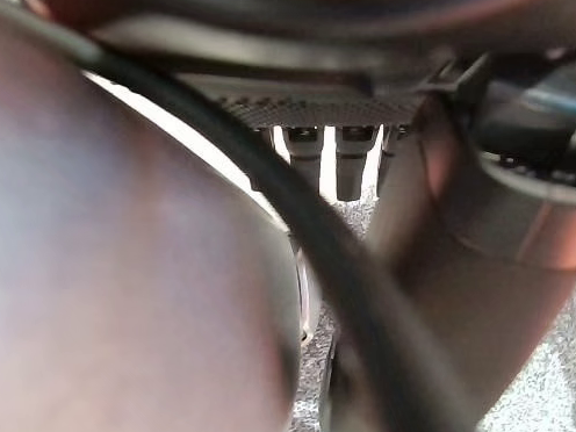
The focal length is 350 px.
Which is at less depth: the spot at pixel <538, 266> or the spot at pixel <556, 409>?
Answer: The spot at pixel <538, 266>
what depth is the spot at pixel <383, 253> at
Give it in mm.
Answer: About 72 mm
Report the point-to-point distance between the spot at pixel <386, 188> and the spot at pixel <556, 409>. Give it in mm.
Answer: About 603 mm
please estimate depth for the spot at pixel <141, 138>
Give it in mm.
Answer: About 67 mm
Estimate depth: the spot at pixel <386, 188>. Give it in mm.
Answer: About 76 mm
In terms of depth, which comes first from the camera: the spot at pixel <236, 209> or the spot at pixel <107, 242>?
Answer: The spot at pixel <107, 242>
